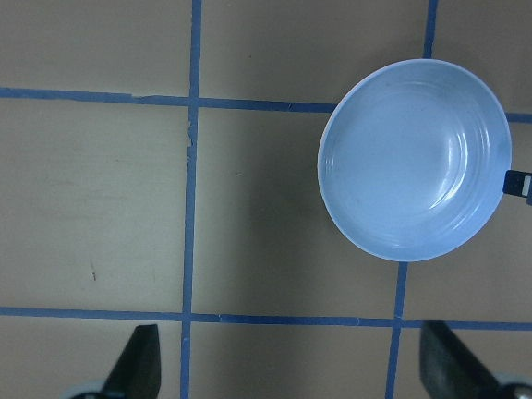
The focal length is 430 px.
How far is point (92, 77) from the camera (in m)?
0.442
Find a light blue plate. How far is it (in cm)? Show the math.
Location: (414, 161)
Edges: (386, 258), (441, 61)
Apparent size = √((441 - 386)² + (258 - 61)²) = 205 px
Physical size ≈ 20.5 cm
Depth = focal length × physical size / apparent size = 430 × 20.5 / 205 = 43.0 cm
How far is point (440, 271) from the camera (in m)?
0.487
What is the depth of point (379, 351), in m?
0.500
